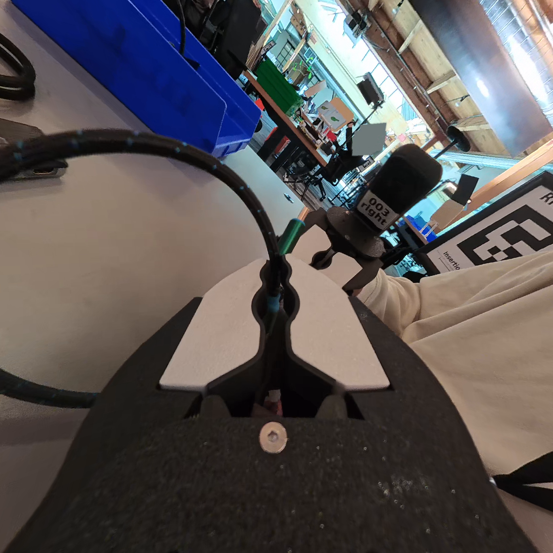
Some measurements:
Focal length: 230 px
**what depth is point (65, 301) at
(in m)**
0.145 meters

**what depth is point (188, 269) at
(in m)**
0.229 meters

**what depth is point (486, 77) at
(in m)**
3.015 meters

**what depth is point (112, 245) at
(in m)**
0.189 meters

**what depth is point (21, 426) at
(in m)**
0.106 meters

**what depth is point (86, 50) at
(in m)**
0.291 meters

